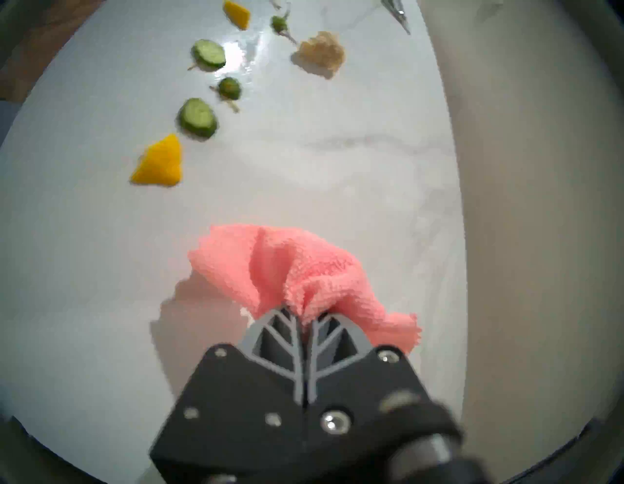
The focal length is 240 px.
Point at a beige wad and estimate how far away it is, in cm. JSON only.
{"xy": [320, 50], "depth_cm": 25.0}
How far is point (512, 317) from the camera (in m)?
0.633
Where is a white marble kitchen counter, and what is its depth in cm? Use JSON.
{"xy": [337, 169], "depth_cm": 27.3}
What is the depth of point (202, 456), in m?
0.040
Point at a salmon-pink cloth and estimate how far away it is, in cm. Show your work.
Pixel: (287, 267)
Endpoints: (299, 317), (317, 236)
Apparent size = sqrt((317 - 299)**2 + (317 - 236)**2) = 83 px
Real size ~ 4.0 cm
Depth = focal length * real size / apparent size = 240 * 4.0 / 83 = 11.6 cm
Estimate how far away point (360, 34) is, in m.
0.378
